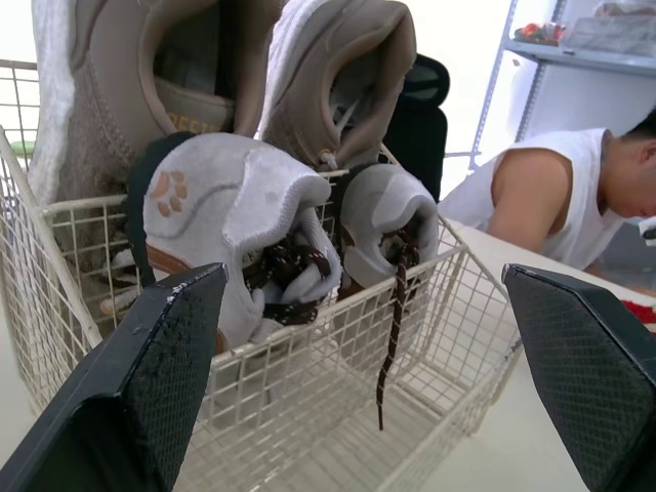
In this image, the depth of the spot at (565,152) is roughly 0.81 m.
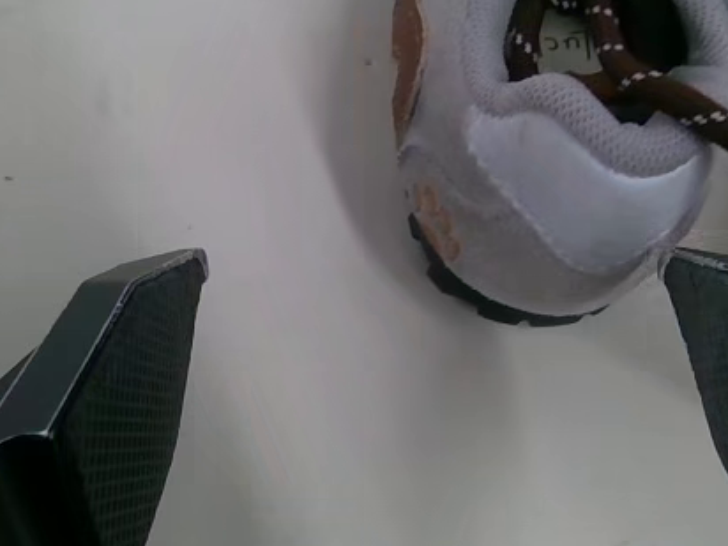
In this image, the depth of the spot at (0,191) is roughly 0.14 m.
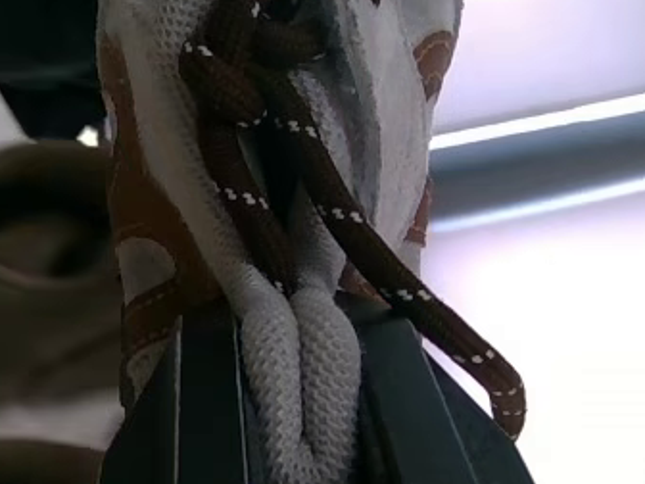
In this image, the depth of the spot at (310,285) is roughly 0.08 m.
